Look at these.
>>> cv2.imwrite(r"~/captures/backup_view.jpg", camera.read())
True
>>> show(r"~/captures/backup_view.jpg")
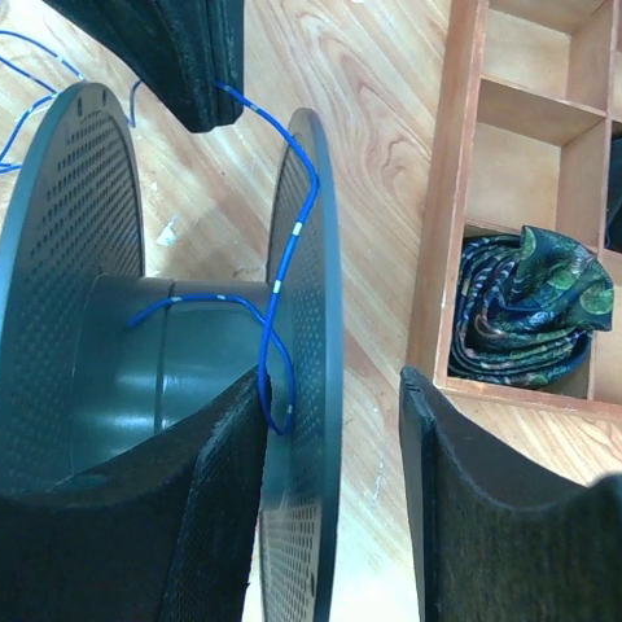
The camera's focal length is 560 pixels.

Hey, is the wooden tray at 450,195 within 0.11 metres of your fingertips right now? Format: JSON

{"answer": false}

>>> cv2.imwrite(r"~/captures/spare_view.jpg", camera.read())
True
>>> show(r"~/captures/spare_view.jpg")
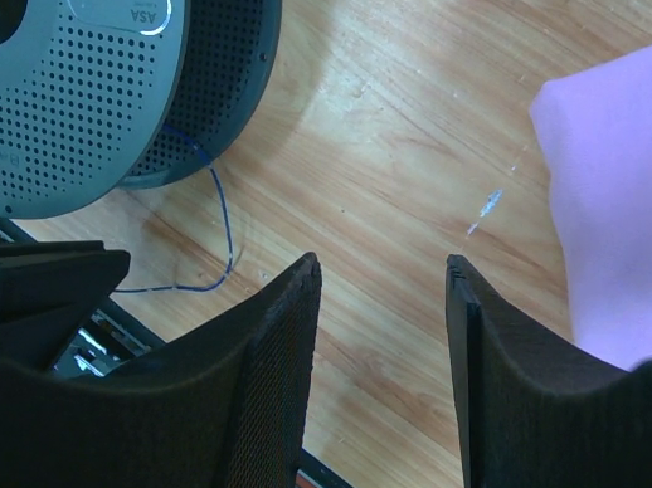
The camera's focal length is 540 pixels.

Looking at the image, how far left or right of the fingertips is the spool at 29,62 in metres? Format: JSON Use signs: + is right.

{"right_m": -0.143}

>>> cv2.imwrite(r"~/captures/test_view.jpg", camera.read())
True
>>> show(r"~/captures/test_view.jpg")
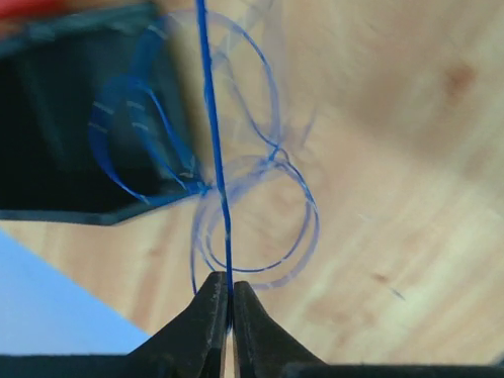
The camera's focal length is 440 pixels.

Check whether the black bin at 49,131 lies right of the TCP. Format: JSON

{"answer": false}

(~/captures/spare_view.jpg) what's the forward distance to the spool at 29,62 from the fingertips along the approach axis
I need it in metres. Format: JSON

{"answer_m": 0.095}

